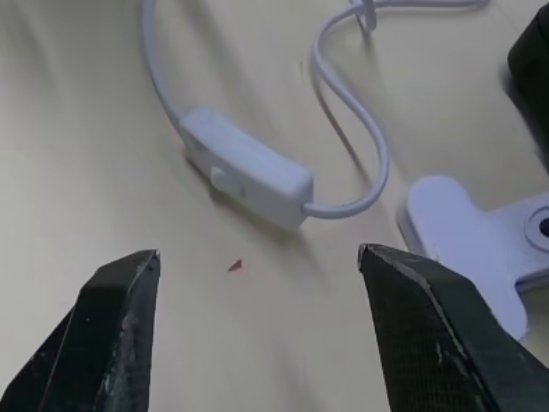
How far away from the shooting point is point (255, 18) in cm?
27.4

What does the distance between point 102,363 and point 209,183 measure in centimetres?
15.7

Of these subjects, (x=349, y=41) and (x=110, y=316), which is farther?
(x=349, y=41)

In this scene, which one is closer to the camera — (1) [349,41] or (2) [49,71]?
(2) [49,71]

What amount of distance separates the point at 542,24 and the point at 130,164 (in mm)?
200

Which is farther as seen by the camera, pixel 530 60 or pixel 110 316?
pixel 530 60

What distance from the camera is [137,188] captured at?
20.7cm

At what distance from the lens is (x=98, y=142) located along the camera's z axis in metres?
0.211

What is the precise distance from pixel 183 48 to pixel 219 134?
0.069 metres

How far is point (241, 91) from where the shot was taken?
24.9cm

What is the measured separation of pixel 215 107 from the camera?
9.39 inches

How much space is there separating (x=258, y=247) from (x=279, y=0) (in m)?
0.142

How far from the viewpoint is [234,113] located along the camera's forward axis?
0.241 metres

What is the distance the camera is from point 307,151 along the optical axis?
242mm

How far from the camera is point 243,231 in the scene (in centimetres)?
21.3

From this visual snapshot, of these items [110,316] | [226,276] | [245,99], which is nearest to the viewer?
[110,316]

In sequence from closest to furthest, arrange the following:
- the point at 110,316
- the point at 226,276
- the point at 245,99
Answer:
the point at 110,316 < the point at 226,276 < the point at 245,99

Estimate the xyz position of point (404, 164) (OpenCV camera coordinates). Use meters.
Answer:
(0.057, -0.018, 0.254)

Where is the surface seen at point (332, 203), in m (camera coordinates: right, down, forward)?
(0.023, -0.001, 0.233)

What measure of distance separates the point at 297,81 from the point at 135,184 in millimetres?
97

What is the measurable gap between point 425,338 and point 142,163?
0.518 feet

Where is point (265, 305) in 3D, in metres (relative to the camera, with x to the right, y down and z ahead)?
(-0.004, 0.036, 0.199)

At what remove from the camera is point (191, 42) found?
25.4 cm
